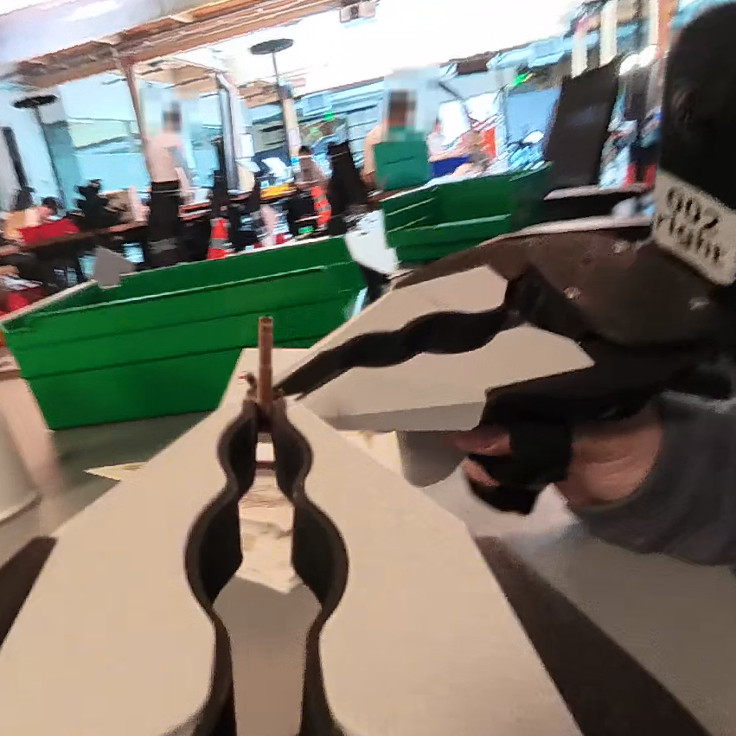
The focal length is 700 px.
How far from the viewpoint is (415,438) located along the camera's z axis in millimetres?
245

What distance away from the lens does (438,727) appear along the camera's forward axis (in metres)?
0.067

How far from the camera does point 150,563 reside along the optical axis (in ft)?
0.278

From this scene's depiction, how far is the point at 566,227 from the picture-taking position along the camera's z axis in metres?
1.012

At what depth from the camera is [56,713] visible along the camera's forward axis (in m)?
0.063

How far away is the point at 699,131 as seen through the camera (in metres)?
0.245

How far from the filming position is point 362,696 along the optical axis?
2.72 inches

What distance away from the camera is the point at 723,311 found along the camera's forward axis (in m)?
0.263

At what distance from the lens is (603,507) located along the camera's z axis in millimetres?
289
